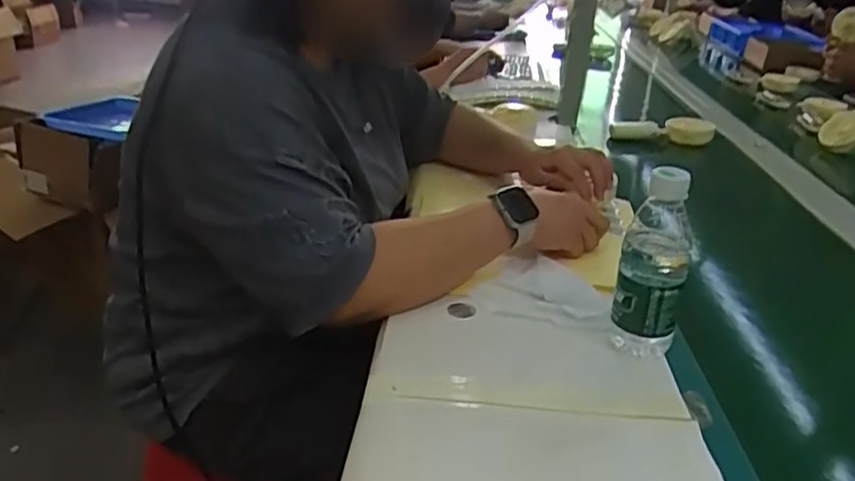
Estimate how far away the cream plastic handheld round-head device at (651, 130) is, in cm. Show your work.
Endpoints: (609, 124), (714, 134)
Actual size: about 19.7 cm
Size in pixels = sqrt((714 - 609)^2 + (134 - 124)^2) = 105 px
Focal length: about 680 px
Depth = focal length * actual size / size in pixels = 680 * 19.7 / 105 = 127.6 cm
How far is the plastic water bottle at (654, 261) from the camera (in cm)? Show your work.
Endpoints: (684, 169), (629, 350)
Actual size: about 17.1 cm
Size in pixels = sqrt((684 - 629)^2 + (350 - 169)^2) = 189 px
Depth = focal length * actual size / size in pixels = 680 * 17.1 / 189 = 61.5 cm
